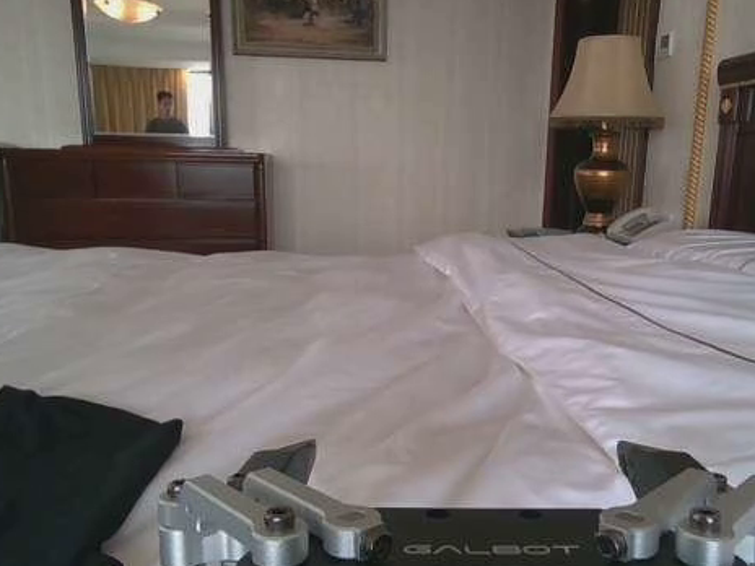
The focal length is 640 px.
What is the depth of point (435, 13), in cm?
345.7
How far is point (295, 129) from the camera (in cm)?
346.2
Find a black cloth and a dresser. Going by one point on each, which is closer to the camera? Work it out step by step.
Black cloth: at (34, 477), depth ~ 47.4 cm
Dresser: at (165, 197), depth ~ 297.6 cm
Depths: 47.4 < 297.6
Answer: black cloth
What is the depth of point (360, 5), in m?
3.372
